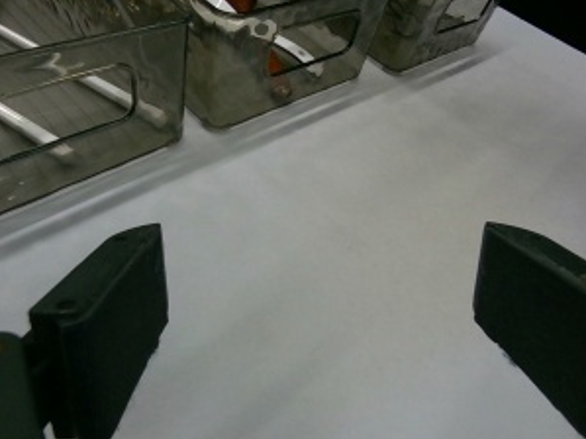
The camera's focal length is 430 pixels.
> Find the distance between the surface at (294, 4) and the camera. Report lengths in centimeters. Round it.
23
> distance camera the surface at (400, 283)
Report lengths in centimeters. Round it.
22
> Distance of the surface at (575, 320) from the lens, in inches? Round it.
3
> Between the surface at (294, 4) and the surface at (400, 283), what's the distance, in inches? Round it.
6
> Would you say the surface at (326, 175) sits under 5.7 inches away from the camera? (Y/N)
N
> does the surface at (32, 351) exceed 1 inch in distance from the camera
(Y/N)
Y
